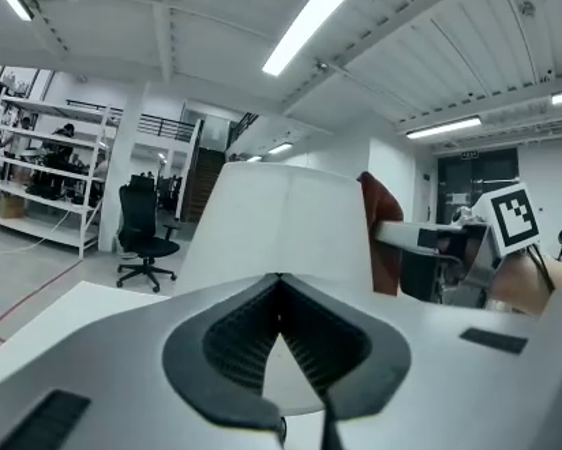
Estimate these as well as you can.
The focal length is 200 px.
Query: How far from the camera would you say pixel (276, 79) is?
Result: 249.5 centimetres
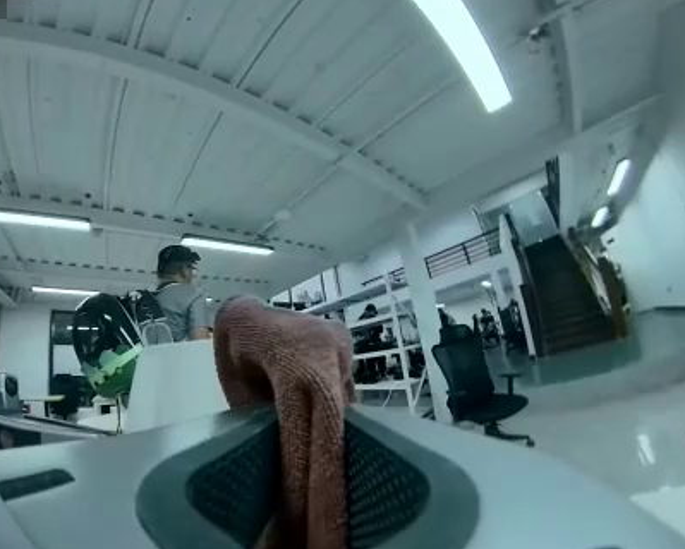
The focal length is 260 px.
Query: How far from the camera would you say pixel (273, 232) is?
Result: 365.9 centimetres
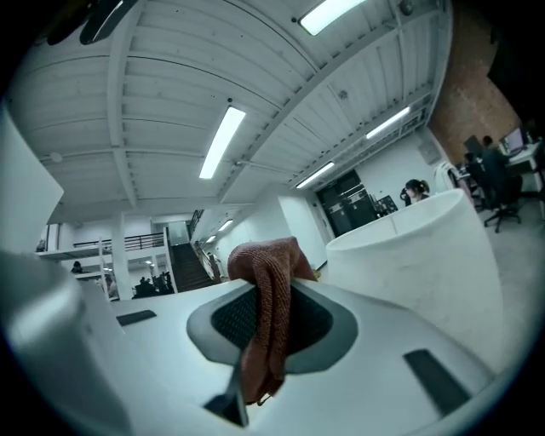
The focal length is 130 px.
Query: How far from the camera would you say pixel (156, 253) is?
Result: 493.2 centimetres
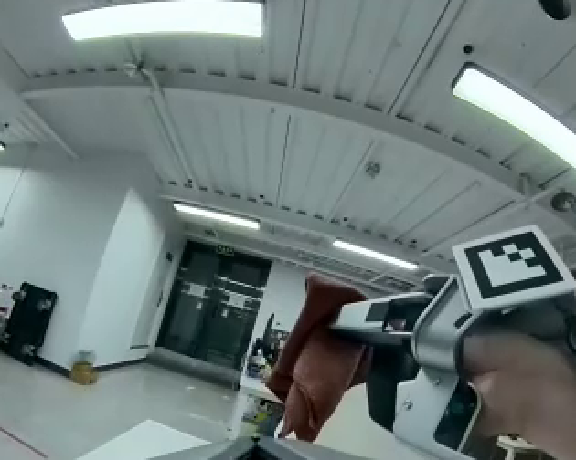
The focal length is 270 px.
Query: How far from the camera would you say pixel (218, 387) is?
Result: 363.4 centimetres
